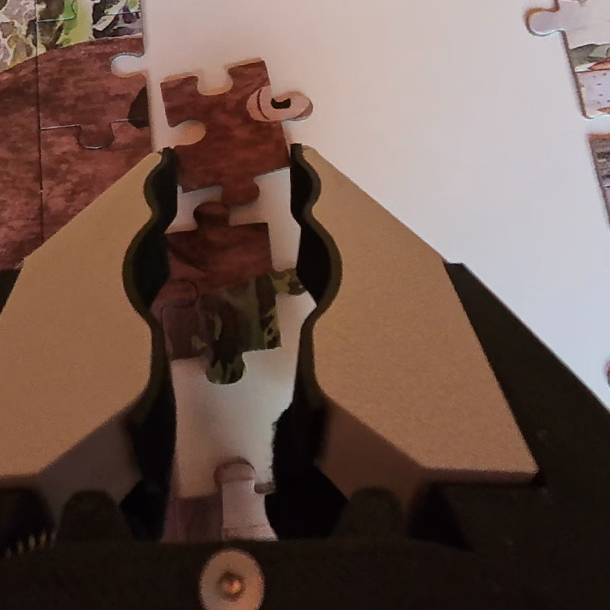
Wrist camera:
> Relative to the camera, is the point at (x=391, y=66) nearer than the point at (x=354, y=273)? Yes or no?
No
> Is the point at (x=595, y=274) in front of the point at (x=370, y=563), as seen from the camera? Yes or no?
No
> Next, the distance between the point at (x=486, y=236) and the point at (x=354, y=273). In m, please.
0.078
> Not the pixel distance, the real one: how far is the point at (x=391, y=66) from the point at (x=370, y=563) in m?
0.138
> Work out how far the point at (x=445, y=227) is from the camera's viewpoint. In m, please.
0.158
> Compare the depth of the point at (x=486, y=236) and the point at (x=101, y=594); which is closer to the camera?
point at (x=101, y=594)
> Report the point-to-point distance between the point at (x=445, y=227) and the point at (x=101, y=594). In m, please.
0.128
